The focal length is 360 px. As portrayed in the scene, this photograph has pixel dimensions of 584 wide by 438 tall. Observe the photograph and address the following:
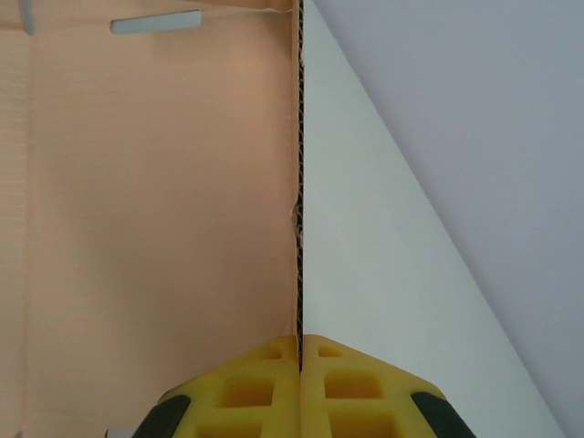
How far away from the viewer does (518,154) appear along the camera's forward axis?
0.41 meters

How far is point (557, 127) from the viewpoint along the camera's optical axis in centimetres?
37.4

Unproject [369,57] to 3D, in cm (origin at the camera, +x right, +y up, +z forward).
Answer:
(10.1, 21.5, 47.4)

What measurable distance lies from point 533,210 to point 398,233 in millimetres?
164

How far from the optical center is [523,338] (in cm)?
49.2

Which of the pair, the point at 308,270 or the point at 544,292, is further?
the point at 544,292

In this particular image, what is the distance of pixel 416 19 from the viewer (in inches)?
16.75

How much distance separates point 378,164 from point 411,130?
0.284ft

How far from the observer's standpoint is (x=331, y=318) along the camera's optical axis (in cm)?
28.4

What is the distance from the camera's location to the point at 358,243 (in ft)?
1.14

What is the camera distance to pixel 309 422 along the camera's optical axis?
55 mm

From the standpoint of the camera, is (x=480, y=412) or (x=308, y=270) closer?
(x=308, y=270)

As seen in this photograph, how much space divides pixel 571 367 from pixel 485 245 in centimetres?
18.4

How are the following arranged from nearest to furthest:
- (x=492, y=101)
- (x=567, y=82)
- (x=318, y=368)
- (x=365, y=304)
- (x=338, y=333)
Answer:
(x=318, y=368) → (x=338, y=333) → (x=365, y=304) → (x=567, y=82) → (x=492, y=101)

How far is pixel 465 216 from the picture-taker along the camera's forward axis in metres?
0.48

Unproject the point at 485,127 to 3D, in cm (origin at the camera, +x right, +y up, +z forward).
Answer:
(22.8, 10.8, 42.1)

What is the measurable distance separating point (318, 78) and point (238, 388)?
395mm

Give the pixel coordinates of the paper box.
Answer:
(155, 182)
